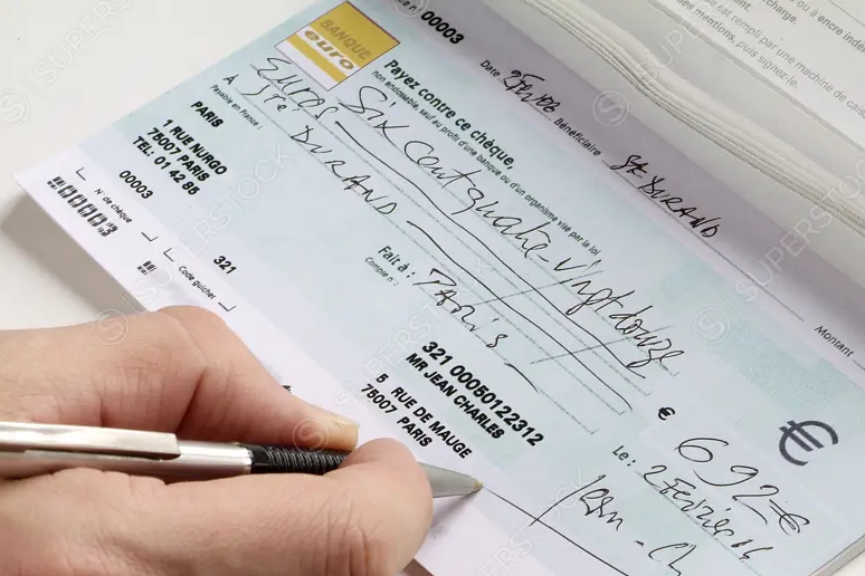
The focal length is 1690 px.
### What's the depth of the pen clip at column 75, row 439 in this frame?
About 32.1 centimeters from the camera.

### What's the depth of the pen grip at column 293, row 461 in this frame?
About 35.7 centimeters from the camera.

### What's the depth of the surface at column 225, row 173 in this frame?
About 46.6 centimeters from the camera.

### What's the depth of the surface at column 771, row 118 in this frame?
About 44.2 centimeters from the camera.

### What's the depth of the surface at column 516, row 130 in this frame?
About 47.8 centimeters from the camera.

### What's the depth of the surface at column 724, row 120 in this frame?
About 45.2 centimeters from the camera.

